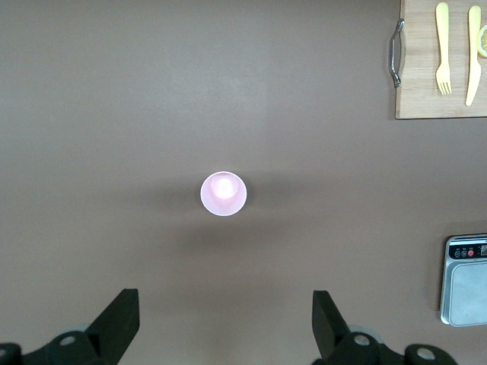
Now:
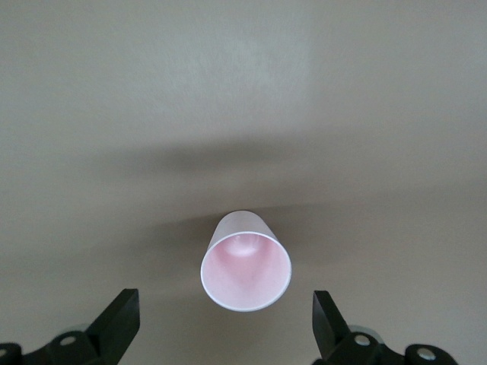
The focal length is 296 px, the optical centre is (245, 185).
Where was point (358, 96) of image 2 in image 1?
[292, 112]
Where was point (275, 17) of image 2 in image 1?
[248, 69]
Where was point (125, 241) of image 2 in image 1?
[158, 183]
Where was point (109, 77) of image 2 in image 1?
[161, 93]
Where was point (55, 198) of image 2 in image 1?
[123, 155]
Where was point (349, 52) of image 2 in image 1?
[287, 89]
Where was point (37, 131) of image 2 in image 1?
[119, 118]
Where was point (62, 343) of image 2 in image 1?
on the gripper
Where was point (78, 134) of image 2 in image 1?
[141, 121]
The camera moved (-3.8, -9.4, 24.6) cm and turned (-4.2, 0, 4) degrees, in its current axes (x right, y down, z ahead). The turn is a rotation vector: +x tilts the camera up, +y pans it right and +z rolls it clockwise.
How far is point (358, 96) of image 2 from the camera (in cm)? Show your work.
Match in image 1: (292, 112)
Lens distortion: small
Without the rotation = (292, 112) rotated by (4.2, 0, -4) degrees = (287, 85)
Shift in x = 287 - 358 = -71 px
Pixels from centre = 287 - 245 = 42 px
Depth = (focal length * move right - pixels from centre * move ahead) / shift = (296 * (-3.8) - 42 * 24.6) / (-71) = (-1124.8 - 1033.2) / (-71) = -2158 / (-71) = 30.4 cm
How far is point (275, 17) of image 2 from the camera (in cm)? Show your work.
Match in image 1: (248, 69)
Lens distortion: small
Without the rotation = (248, 69) rotated by (4.2, 0, -4) degrees = (239, 43)
Shift in x = 239 - 275 = -36 px
Pixels from centre = 239 - 245 = -6 px
Depth = (focal length * move right - pixels from centre * move ahead) / shift = (296 * (-3.8) - (-6) * 24.6) / (-36) = (-1124.8 - (-147.6)) / (-36) = -977.2 / (-36) = 27.1 cm
